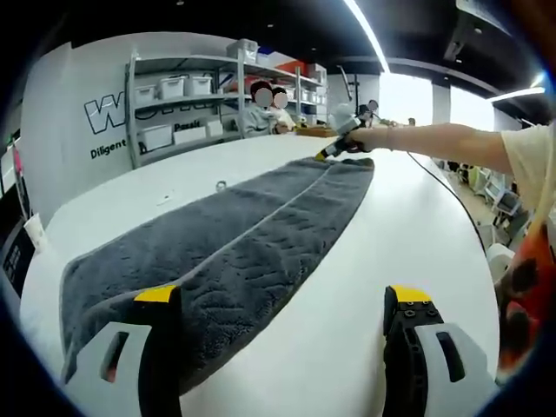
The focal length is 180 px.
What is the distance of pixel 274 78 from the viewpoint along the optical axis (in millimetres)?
3157

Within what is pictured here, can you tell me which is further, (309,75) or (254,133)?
(309,75)

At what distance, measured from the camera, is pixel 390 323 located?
2.79 inches

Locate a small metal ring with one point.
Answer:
[221,185]

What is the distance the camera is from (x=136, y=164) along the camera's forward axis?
1.443 m

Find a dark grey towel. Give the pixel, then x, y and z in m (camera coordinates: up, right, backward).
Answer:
(234, 239), at (-0.036, -0.053, -0.206)

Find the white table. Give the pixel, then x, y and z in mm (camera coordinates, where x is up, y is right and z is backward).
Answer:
(365, 287), at (-75, 80, -150)

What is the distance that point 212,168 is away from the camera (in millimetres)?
533

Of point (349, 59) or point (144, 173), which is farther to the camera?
point (349, 59)

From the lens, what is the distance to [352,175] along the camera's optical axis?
1.320 feet

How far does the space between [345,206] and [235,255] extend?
0.600ft

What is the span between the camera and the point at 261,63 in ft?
7.528

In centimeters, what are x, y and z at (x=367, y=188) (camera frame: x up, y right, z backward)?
(4.1, 18.2, -35.5)

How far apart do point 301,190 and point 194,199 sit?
206 millimetres

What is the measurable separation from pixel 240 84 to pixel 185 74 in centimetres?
89.6

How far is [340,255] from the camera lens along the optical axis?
0.192 metres

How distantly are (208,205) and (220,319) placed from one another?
0.215 meters

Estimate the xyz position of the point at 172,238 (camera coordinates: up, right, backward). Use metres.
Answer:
(-0.040, -0.142, -0.208)

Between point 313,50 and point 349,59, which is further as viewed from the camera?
point 349,59

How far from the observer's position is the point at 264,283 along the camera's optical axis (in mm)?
148
